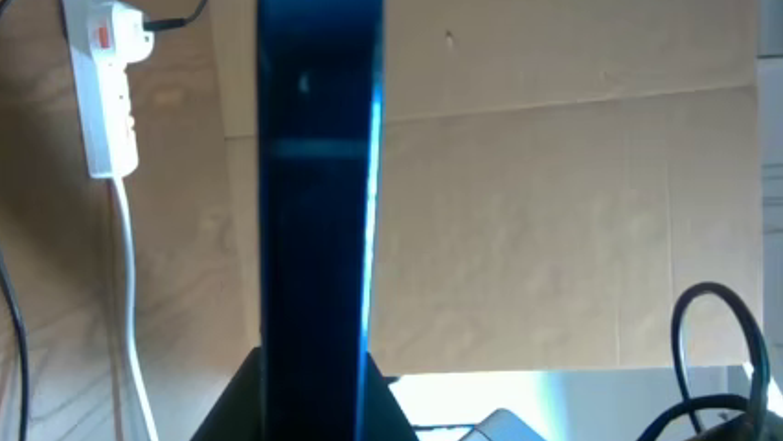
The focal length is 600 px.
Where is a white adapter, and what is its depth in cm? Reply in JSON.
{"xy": [111, 41], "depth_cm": 49.3}
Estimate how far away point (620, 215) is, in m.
0.872
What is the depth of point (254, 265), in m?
1.001
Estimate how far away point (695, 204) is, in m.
0.850
